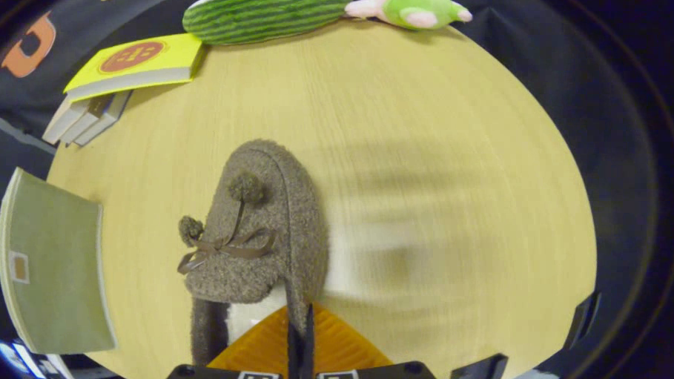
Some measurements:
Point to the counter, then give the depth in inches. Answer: x=409, y=125, 9 inches
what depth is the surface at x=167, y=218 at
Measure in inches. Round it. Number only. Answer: 9
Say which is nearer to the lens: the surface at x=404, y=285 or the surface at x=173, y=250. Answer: surface at x=404, y=285
